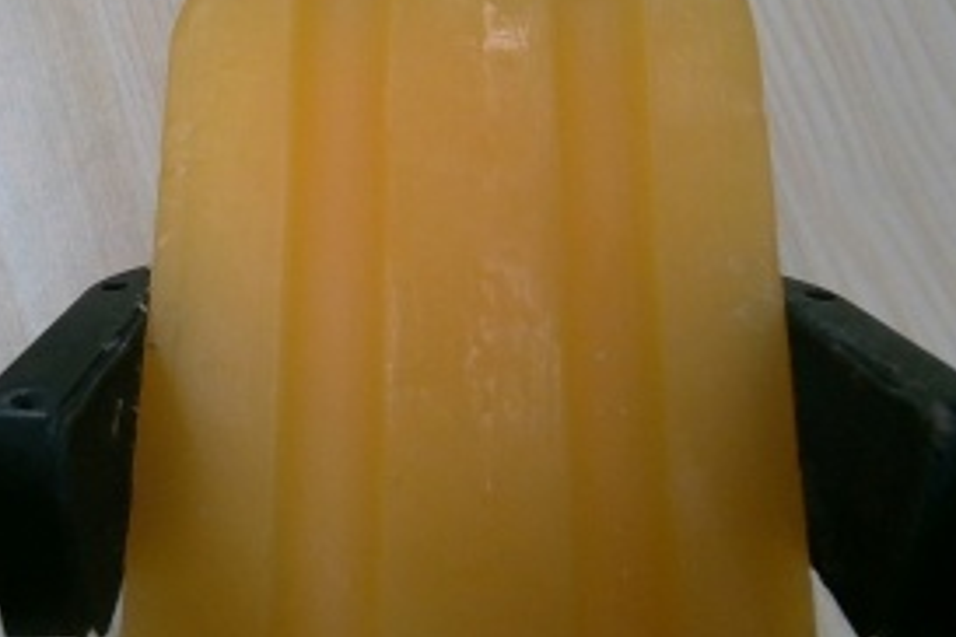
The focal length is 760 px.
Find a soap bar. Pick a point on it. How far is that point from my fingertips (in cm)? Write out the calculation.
Where the fingertips would meet: pixel (437, 295), depth ~ 11.2 cm
Soap bar: pixel (467, 484), depth ~ 7.4 cm
Ahead = object depth - fingertip depth = 7.4 - 11.2 = -3.8 cm
Right of the fingertips ~ 0.0 cm
Down from the fingertips ~ 1.6 cm
Total distance = sqrt(ahead**2 + right**2 + down**2) = sqrt((-3.8)**2 + 0.0**2 + 1.6**2) = 4.1 cm
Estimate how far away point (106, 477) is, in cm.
7.1
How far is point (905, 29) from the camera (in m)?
0.201
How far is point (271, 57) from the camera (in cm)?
8.4
